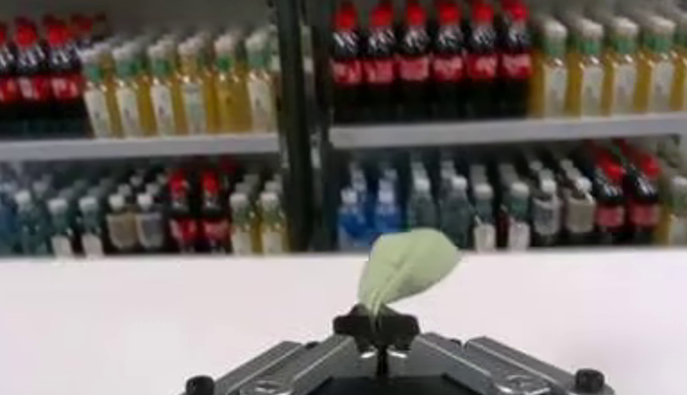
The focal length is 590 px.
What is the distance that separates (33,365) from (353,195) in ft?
3.016

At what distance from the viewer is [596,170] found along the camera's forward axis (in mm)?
1304

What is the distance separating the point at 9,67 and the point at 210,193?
50.5 centimetres

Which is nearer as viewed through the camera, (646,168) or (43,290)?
(43,290)

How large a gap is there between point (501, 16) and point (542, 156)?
40.7 centimetres

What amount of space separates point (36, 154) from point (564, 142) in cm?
123.8

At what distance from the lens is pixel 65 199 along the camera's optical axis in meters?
1.417

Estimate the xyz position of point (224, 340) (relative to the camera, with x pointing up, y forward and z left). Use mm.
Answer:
(-116, 483, 96)

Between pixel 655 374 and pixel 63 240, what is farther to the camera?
pixel 63 240

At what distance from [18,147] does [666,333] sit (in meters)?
1.307

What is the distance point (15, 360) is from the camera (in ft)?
1.557

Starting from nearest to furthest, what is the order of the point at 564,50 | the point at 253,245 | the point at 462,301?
the point at 462,301
the point at 564,50
the point at 253,245

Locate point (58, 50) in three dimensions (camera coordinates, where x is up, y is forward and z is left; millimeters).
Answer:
(313, 1280, 610)

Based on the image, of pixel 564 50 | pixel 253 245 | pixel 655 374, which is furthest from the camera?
pixel 253 245

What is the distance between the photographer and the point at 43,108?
1.322 m

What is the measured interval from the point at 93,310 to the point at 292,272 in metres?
0.181

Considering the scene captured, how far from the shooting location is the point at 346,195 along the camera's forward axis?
1334 millimetres

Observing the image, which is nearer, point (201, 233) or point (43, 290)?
point (43, 290)

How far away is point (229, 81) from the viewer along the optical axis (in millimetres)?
1278

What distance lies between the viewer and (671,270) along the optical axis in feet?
1.758

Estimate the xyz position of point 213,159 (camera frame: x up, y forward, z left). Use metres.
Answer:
(0.095, 1.509, 0.327)

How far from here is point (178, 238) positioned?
138.8 cm

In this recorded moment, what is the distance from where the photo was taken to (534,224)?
1.303m
